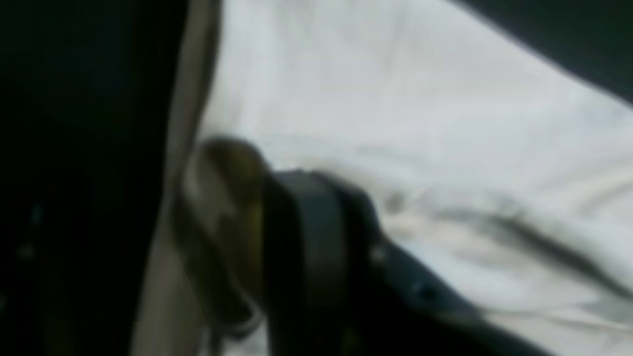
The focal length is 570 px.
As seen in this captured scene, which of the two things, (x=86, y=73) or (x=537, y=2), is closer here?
(x=86, y=73)

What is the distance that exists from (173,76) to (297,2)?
34 mm

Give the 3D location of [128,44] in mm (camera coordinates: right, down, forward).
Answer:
(-45, -33, 135)

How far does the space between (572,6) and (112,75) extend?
204mm

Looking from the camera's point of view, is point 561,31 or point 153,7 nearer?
point 153,7

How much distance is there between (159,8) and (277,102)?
38 mm

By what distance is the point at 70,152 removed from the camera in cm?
12.3

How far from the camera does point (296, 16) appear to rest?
14.2 centimetres

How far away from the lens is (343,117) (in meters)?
0.152

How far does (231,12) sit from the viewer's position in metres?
0.141

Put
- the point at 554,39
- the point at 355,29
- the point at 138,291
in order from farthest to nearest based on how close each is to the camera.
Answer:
the point at 554,39 → the point at 355,29 → the point at 138,291

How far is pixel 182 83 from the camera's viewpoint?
0.436 ft

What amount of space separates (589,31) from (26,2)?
0.761ft

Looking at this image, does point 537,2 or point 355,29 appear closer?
point 355,29

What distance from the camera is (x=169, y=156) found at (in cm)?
12.3

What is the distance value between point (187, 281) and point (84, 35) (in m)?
0.063

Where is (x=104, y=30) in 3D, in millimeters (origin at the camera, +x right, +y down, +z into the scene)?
(-50, -35, 132)

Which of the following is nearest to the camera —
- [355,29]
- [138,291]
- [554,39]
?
[138,291]

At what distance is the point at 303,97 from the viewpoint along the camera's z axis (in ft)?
0.468

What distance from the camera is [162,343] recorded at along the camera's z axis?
0.113 m

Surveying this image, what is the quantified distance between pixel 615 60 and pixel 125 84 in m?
0.230

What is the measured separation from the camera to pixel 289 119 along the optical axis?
0.456 ft

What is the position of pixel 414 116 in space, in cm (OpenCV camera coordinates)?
(2.5, -1.6, 16.8)
